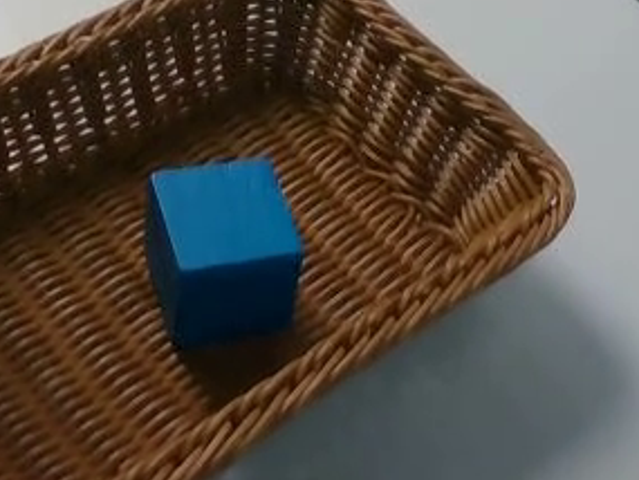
| closest between pixel (261, 72) and the blue cube | The blue cube. |
